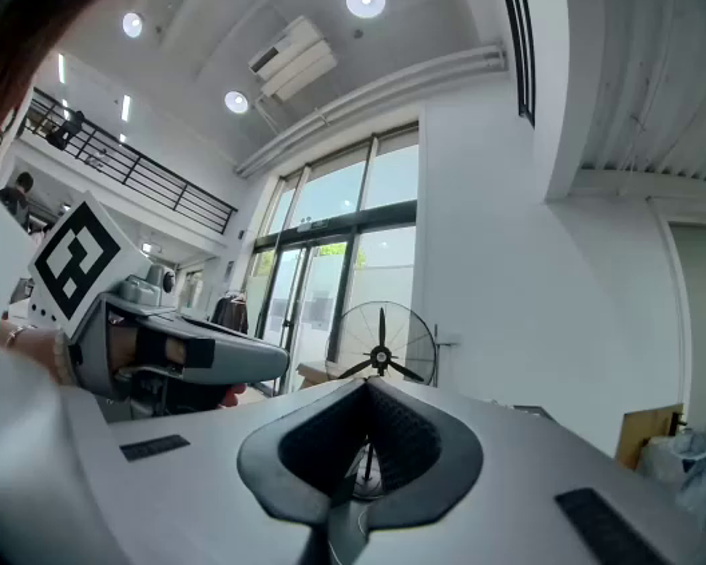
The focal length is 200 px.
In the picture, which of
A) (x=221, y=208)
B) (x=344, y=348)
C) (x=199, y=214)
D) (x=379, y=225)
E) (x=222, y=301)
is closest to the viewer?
(x=344, y=348)

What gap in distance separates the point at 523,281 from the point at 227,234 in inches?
205.96

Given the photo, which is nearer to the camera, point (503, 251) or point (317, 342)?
point (503, 251)

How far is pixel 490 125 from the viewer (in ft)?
5.12

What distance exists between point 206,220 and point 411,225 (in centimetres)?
428.8

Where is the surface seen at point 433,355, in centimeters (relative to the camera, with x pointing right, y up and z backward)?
(54.0, -49.8, -125.5)

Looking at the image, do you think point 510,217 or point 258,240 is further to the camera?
point 258,240

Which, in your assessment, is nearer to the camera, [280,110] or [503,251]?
[503,251]

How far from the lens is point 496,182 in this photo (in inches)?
55.40

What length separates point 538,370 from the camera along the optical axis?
936mm

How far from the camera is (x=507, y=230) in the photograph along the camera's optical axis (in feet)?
4.20

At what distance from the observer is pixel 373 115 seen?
2574mm

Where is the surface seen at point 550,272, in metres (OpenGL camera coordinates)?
(1.374, 0.065, -1.039)

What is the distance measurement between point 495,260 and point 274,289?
297.0cm

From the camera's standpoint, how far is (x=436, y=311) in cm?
144.8

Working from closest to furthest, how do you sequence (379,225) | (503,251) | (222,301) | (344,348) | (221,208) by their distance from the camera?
(503,251) → (344,348) → (379,225) → (222,301) → (221,208)

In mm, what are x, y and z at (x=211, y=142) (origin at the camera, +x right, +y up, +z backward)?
(-3254, 3107, -3546)

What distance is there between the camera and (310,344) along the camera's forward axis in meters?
2.43

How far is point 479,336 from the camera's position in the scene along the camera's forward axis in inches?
48.12

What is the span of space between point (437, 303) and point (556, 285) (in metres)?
0.89

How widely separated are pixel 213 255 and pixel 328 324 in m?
3.54

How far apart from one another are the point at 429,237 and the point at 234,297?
112.68 inches

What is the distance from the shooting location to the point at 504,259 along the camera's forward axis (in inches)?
49.17
